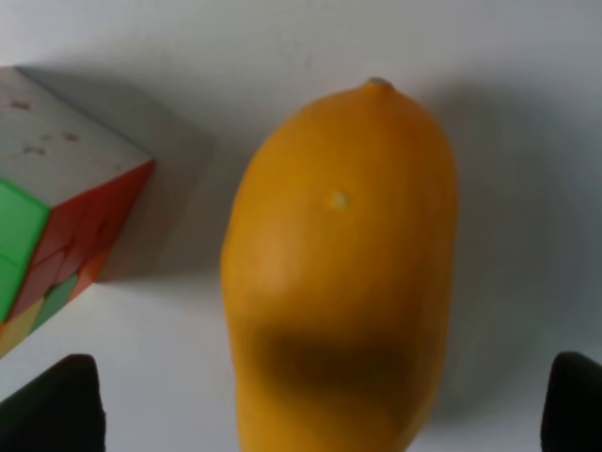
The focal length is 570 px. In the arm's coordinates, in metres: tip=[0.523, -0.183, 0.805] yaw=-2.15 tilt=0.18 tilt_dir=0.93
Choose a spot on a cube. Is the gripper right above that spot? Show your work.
Cube: pixel (73, 178)
Spot straight below the gripper: (322, 336)
Error right in the image ≈ -0.067 m
Error up in the image ≈ 0.028 m
Image right, in the arm's axes = (cos(yaw), sin(yaw)) = (cos(-2.15), sin(-2.15)) = (-0.547, -0.837)
Image up, in the arm's axes = (-sin(yaw), cos(yaw)) = (0.837, -0.547)
Move = error right × image right + error up × image up = -0.067 × (-0.547, -0.837) + 0.028 × (0.837, -0.547) = (0.060, 0.041) m
Target = tip + move = (0.523, -0.183) + (0.060, 0.041) = (0.583, -0.142) m
Length of the move = √(0.060² + 0.041²) = 0.073 m
Lined up (within 0.02 m)? 0.073 ≥ 0.02, so no
